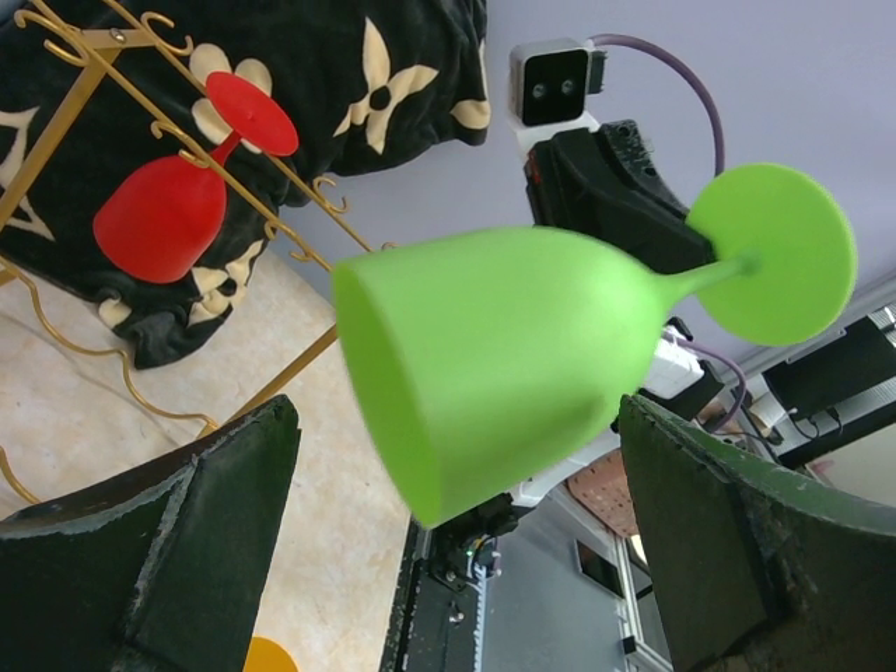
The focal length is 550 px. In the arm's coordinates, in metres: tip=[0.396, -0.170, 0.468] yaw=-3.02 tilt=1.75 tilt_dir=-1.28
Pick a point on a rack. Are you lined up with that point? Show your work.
Rack: at (94, 49)
Where the gripper would land if lowered vertically: (458, 407)
Gap right in the image ≈ -0.193 m
Gap up in the image ≈ 0.231 m
Image right, in the arm's axes = (cos(yaw), sin(yaw)) = (cos(-3.02), sin(-3.02)) = (-0.993, -0.121)
Image up, in the arm's axes = (-sin(yaw), cos(yaw)) = (0.121, -0.993)
Move = gap right · image right + gap up · image up = -0.193 · (-0.993, -0.121) + 0.231 · (0.121, -0.993) = (0.220, -0.206) m
Target = tip + move = (0.396, -0.170) + (0.220, -0.206) = (0.616, -0.376) m
Distance to move = √(0.220² + (-0.206)²) = 0.301 m
Lined up (within 0.02 m)? 0.301 ≥ 0.02, so no
